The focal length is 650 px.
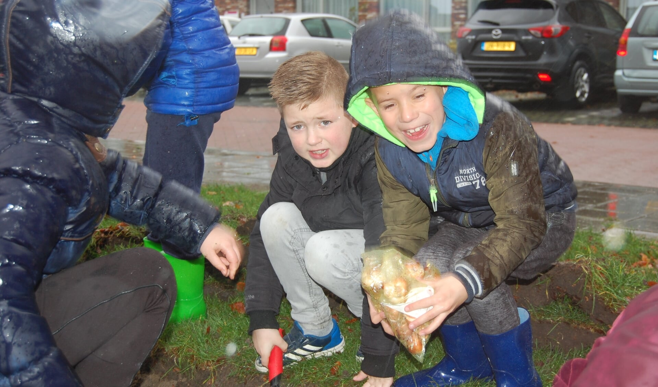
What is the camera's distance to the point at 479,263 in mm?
2057

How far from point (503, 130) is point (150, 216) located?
123 cm

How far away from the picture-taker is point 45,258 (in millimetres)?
1587

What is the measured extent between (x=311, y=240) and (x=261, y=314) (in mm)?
378

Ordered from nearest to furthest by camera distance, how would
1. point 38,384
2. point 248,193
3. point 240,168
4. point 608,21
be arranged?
point 38,384
point 248,193
point 240,168
point 608,21

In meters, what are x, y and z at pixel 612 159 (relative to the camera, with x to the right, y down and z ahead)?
(2.90, -0.35, 6.67)

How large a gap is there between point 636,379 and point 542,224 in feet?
4.43

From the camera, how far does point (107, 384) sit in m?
2.12

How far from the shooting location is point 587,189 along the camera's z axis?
5.34 metres

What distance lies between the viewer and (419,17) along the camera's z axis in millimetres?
2215

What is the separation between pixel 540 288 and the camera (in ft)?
10.1

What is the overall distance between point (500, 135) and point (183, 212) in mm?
1098

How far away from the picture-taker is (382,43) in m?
2.08

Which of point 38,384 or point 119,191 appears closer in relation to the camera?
point 38,384

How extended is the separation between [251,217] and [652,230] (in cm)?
248

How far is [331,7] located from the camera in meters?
20.1

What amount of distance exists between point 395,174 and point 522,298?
108 centimetres

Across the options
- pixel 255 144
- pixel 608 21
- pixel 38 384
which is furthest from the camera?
pixel 608 21

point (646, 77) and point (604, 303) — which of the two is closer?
point (604, 303)

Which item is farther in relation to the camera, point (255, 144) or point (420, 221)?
point (255, 144)

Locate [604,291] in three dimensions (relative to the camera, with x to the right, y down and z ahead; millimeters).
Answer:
(1223, 435, 2895)

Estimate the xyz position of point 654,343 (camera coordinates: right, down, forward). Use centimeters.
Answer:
(43, 20, 86)

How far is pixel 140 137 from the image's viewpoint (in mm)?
8375
